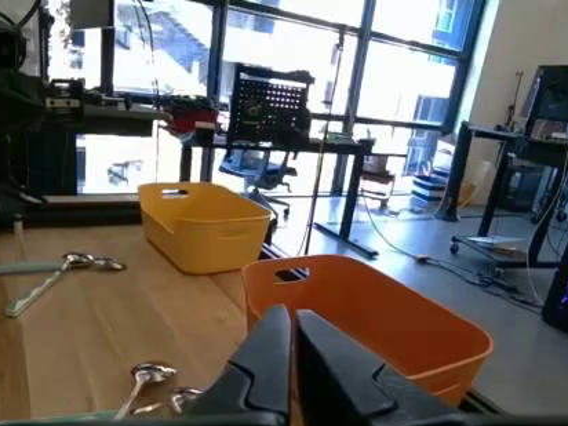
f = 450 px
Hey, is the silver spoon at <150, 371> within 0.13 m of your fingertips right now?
No

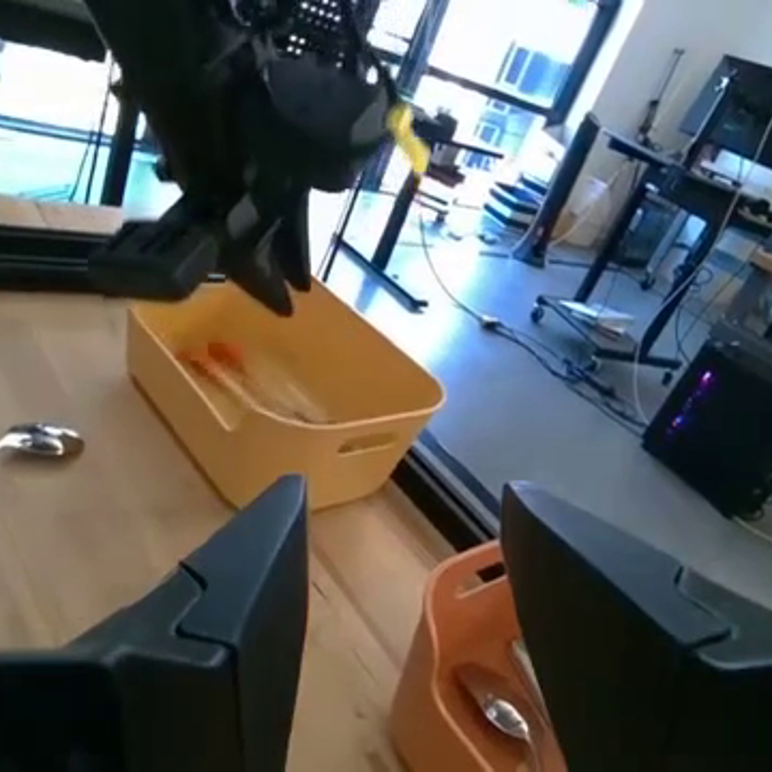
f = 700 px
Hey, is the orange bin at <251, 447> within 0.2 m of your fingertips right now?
No

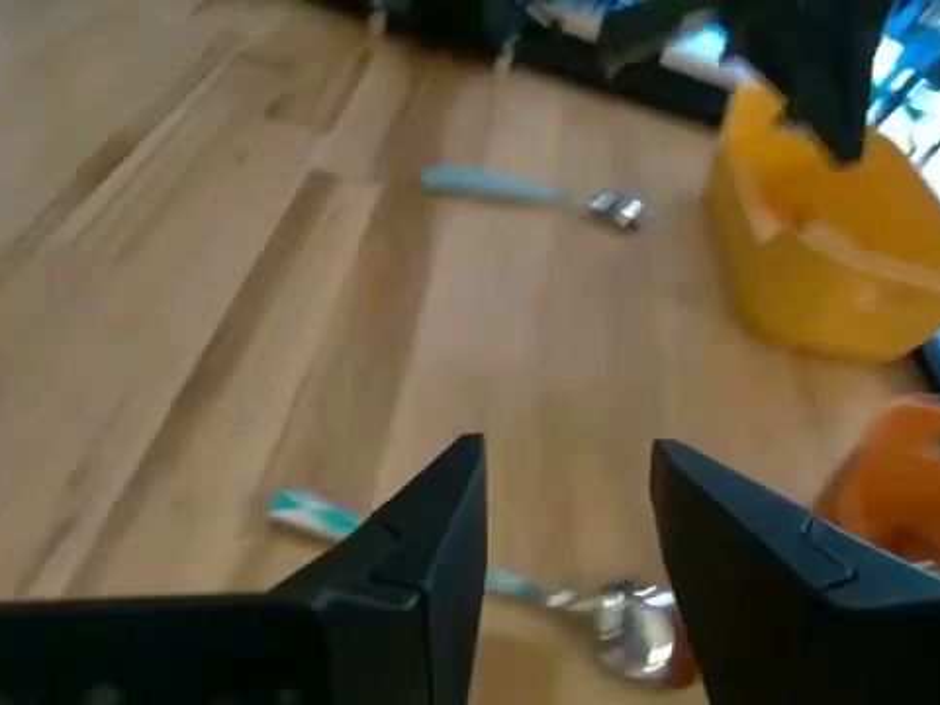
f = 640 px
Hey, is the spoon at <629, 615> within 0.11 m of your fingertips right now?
No

